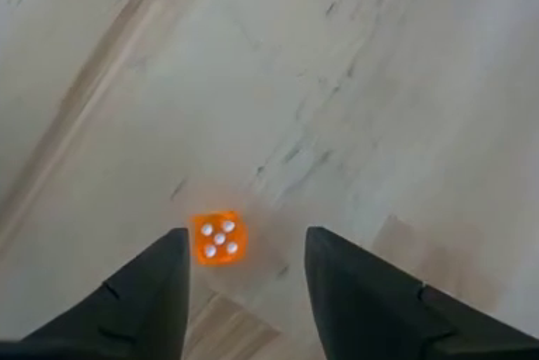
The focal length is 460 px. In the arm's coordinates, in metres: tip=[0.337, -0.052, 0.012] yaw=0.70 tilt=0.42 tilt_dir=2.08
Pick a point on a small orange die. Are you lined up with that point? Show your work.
Small orange die: at (216, 228)
Spot straight below the gripper: (241, 236)
Error right in the picture ≈ -0.006 m
Error up in the picture ≈ 0.002 m
Picture right, in the arm's axes = (cos(yaw), sin(yaw)) = (cos(0.70), sin(0.70)) = (0.765, 0.644)
Picture up, in the arm's axes = (-sin(yaw), cos(yaw)) = (-0.644, 0.765)
Move = error right × picture right + error up × picture up = -0.006 × (0.765, 0.644) + 0.002 × (-0.644, 0.765) = (-0.006, -0.002) m
Goal = tip + move = (0.337, -0.052) + (-0.006, -0.002) = (0.331, -0.054) m
Distance to move = √((-0.006)² + (-0.002)²) = 0.006 m
Lined up (within 0.02 m)? 0.006 < 0.02, so yes
